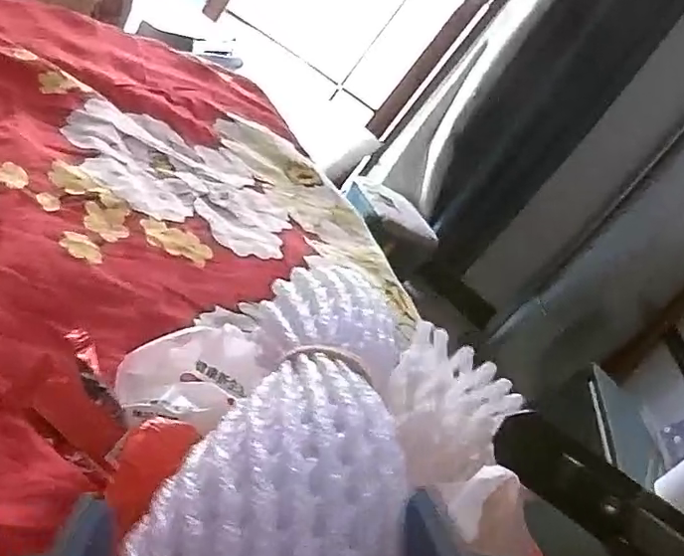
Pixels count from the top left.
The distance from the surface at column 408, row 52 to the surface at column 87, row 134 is 2.05 m.
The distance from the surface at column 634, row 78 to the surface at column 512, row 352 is 1.02 m.
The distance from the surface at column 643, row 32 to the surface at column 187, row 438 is 2.07 m.
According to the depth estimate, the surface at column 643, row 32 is 1.71 m from the camera.
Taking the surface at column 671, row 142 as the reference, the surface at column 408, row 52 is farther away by 0.55 m.
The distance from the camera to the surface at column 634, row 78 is 1.82 m.
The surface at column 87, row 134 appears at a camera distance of 0.36 m.
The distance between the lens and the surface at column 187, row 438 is 0.14 m.
